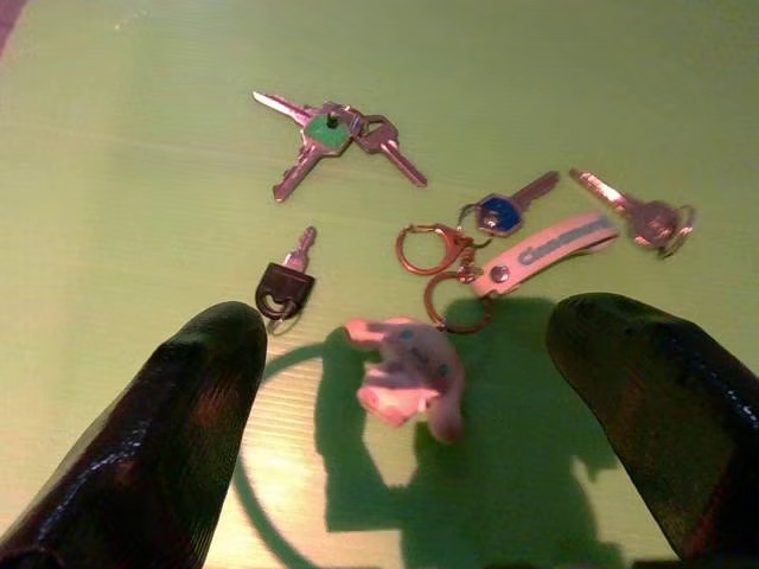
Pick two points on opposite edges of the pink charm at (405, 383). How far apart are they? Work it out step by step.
Actual size ≈ 3.6 cm
Opposite edges: (405, 319), (405, 422)
Size in pixels = 422 - 319 = 103 px
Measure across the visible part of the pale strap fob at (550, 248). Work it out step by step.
Actual size ≈ 6.2 cm
Opposite edges: (473, 288), (608, 219)
Size in pixels = sqrt((608 - 473)^2 + (288 - 219)^2) = 152 px
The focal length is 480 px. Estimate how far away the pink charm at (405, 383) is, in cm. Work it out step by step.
Depth = focal length * actual size / size in pixels = 480 * 3.6 / 103 = 16.8 cm
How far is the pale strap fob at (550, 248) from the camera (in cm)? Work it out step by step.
Depth = focal length * actual size / size in pixels = 480 * 6.2 / 152 = 19.6 cm
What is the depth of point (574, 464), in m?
0.172
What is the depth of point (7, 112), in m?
0.213
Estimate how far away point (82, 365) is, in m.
0.178
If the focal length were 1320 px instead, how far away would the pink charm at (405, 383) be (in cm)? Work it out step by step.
Depth = focal length * actual size / size in pixels = 1320 * 3.6 / 103 = 46.1 cm
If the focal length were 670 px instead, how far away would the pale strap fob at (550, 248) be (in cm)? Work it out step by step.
Depth = focal length * actual size / size in pixels = 670 * 6.2 / 152 = 27.3 cm
